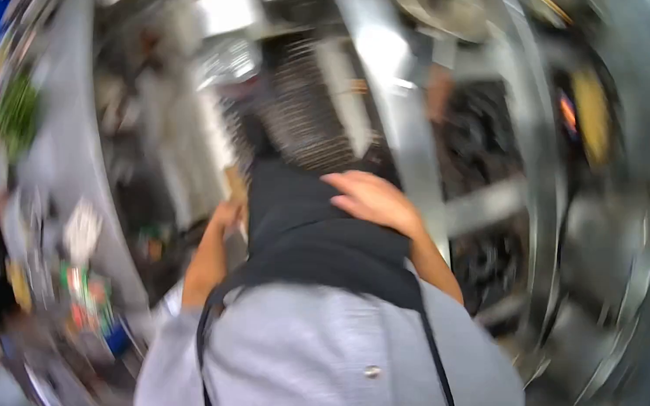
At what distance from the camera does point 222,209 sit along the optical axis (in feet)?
2.073

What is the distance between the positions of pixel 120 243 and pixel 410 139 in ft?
2.494

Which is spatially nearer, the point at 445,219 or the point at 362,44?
the point at 362,44

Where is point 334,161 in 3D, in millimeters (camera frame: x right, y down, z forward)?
(47, -205, 1315)

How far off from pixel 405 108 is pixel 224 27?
4.697ft

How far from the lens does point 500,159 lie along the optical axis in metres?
0.619

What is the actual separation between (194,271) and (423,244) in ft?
1.224

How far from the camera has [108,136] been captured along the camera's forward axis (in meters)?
0.655

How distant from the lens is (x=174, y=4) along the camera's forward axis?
1.064 m

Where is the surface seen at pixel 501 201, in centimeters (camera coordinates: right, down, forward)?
(50.6, 0.0, 64.7)

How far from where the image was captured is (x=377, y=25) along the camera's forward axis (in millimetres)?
545

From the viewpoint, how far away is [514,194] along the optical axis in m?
0.643

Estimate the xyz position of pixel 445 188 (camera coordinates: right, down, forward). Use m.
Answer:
(0.312, -0.036, 0.643)

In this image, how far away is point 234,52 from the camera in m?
0.900

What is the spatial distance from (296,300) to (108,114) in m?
0.911

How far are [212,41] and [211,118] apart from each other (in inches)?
17.17

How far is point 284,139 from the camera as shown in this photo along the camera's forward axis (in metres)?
1.311

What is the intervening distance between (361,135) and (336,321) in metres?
1.061

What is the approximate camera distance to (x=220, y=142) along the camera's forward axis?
1267 millimetres
